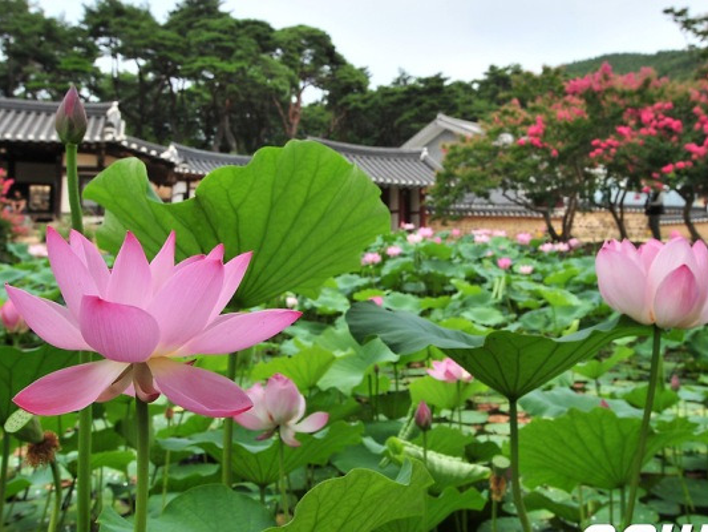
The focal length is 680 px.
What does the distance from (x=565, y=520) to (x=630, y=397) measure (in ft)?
1.12

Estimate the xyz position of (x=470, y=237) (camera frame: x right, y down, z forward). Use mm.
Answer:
(1245, -304, 7231)

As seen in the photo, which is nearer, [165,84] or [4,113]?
[4,113]

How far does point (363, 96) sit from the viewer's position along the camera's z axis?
2331 centimetres

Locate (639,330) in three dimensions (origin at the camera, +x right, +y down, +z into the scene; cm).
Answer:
(27, 6, 65)

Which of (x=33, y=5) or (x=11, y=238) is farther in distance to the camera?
(x=33, y=5)

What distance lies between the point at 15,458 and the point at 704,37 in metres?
16.3

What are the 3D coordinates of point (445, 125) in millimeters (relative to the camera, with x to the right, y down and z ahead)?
(2673, -4084, 19811)

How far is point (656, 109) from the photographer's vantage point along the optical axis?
783 centimetres

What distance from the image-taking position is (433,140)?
21.0 meters

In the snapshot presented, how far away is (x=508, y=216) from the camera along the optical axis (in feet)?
51.8

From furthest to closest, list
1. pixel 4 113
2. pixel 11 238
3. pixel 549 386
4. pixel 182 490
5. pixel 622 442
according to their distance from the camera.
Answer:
1. pixel 4 113
2. pixel 11 238
3. pixel 549 386
4. pixel 182 490
5. pixel 622 442

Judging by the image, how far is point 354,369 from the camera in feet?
4.38

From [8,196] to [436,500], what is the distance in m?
12.0

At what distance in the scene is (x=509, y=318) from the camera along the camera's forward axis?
3045mm

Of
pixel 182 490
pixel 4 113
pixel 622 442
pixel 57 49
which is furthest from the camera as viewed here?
pixel 57 49

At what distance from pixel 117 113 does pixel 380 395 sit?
1136 cm

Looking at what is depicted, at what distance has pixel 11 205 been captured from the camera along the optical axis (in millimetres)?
9463

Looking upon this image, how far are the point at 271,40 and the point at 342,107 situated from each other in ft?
11.0

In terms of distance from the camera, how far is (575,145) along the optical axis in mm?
9158

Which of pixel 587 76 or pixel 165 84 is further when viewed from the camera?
pixel 165 84

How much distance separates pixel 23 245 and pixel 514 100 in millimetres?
7029

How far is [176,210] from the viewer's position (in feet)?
2.45
